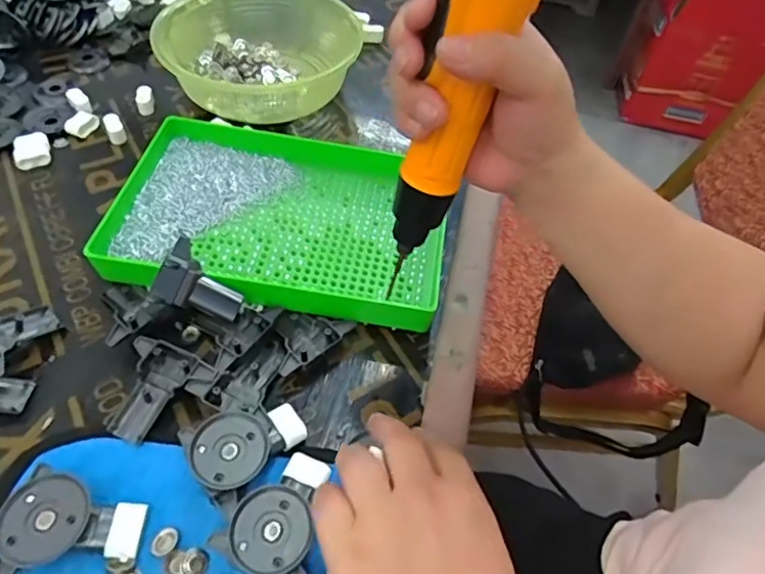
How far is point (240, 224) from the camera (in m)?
0.432
